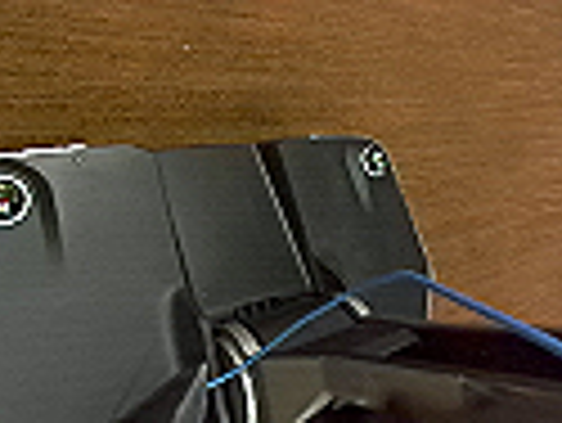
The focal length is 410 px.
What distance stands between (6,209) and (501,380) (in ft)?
1.47

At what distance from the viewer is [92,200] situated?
461 mm

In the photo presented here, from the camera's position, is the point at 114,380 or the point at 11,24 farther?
the point at 11,24

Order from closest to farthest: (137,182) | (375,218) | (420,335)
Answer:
1. (420,335)
2. (137,182)
3. (375,218)

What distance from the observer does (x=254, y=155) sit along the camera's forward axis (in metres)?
0.65

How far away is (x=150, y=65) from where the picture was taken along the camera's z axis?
0.76 meters

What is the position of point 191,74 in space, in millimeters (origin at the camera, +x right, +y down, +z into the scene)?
(-171, -260, 766)

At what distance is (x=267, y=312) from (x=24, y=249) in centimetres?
26.6

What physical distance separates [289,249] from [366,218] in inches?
5.66

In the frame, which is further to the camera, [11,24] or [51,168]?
[11,24]

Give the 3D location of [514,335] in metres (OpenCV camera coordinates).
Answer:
(0.159, 0.085, 0.286)

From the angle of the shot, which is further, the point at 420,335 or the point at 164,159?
the point at 164,159

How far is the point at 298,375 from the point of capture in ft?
1.14

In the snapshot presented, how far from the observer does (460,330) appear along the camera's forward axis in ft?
1.07

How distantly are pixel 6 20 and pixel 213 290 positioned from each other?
66.3 centimetres

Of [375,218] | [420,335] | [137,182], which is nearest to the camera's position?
[420,335]

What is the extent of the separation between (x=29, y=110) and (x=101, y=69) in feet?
0.53

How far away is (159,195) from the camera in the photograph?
501 millimetres

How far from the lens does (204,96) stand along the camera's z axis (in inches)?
29.30

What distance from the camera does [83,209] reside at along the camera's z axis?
17.87 inches

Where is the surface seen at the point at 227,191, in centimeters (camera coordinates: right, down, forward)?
(-8.0, -3.0, 59.5)

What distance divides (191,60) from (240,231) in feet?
1.33

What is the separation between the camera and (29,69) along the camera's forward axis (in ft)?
2.45
